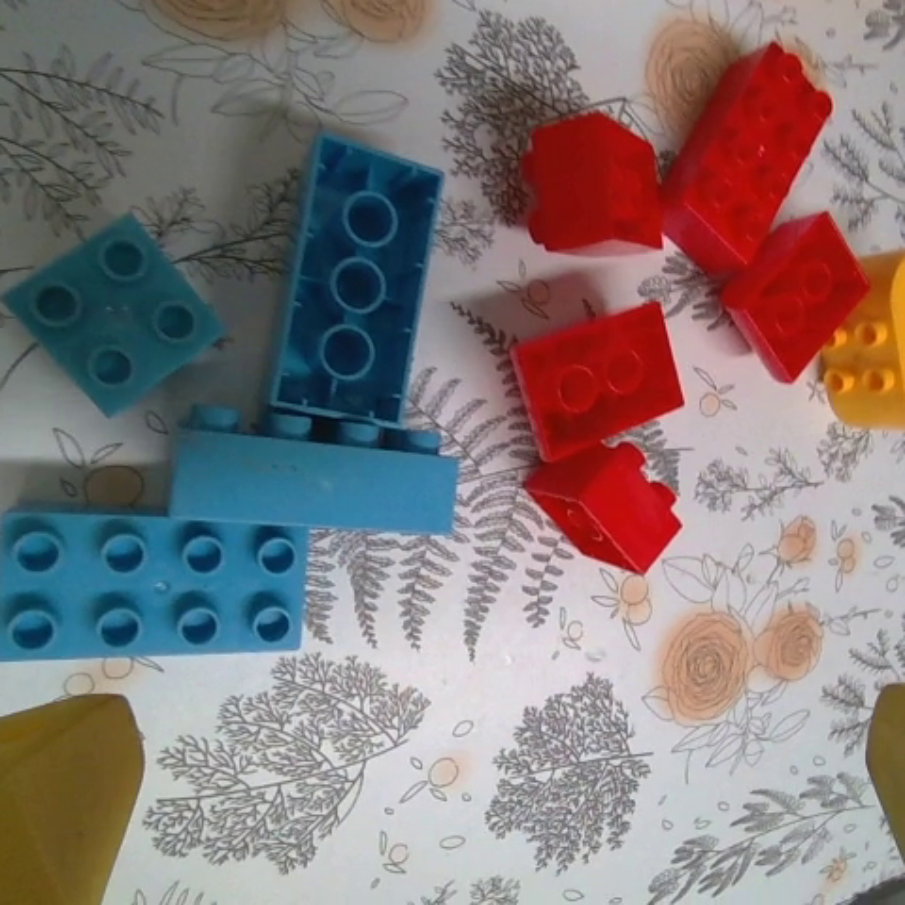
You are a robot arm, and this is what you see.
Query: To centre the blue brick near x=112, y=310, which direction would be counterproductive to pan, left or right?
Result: Right
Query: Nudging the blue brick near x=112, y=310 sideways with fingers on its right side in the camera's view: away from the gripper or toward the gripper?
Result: Away from the gripper
